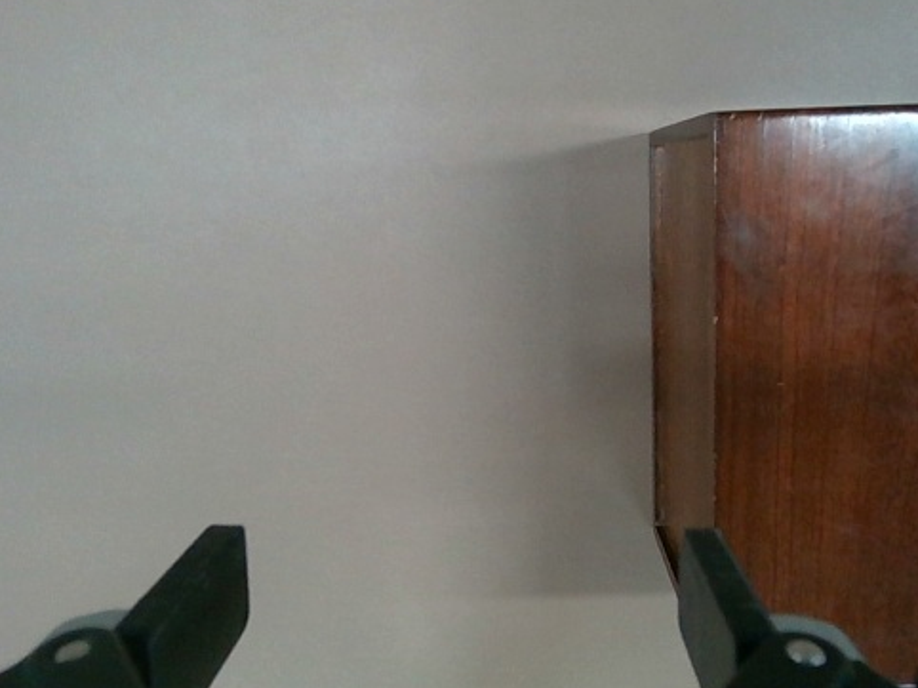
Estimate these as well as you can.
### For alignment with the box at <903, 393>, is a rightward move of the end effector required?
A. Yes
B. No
A.

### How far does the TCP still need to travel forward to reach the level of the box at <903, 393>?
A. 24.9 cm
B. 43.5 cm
A.

